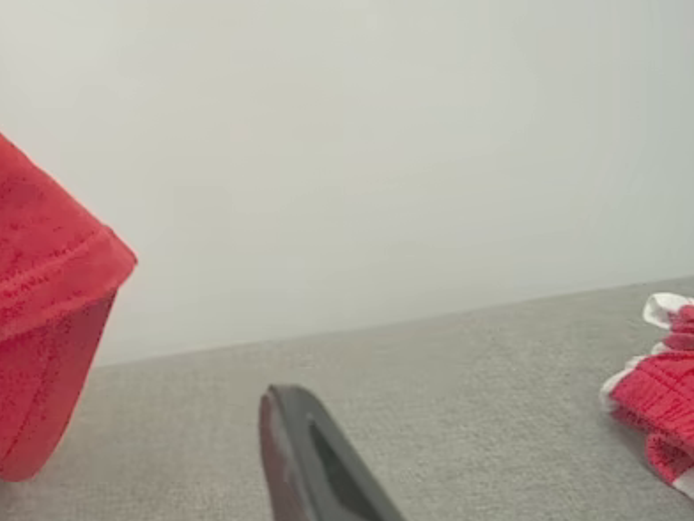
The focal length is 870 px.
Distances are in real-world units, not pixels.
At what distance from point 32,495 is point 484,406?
0.637 ft

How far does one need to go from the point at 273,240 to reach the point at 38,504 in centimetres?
31.4

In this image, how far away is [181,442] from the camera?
0.37 m

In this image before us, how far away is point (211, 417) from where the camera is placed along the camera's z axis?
391mm

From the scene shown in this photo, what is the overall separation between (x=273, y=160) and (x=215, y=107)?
52 millimetres

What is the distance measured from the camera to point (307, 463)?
96 millimetres

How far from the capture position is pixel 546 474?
336 millimetres

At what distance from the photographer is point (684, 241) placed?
25.93 inches

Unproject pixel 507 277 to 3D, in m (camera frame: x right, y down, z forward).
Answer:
(0.107, 0.013, 0.646)

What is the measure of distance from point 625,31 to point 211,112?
10.16 inches

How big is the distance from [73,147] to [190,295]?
0.13 m

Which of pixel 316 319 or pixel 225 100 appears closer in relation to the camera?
pixel 225 100

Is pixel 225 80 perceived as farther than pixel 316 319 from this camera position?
No

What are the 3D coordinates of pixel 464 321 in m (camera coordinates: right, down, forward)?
(0.059, 0.033, 0.479)

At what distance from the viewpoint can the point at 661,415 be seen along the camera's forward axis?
33.0 cm

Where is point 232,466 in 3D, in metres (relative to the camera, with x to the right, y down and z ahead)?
(-0.045, 0.084, 0.347)

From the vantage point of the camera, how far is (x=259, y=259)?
2.006 ft

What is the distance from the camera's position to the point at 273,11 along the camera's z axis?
0.57 m

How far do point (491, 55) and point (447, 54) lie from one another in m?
0.03

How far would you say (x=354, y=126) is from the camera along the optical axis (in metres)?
0.60
